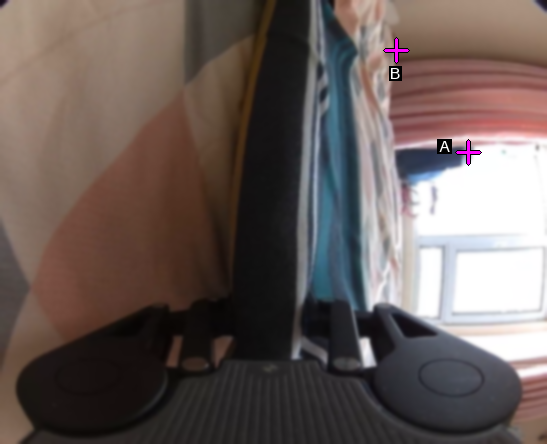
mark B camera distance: 1.38 meters
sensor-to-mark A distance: 1.45 meters
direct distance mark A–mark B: 0.94 meters
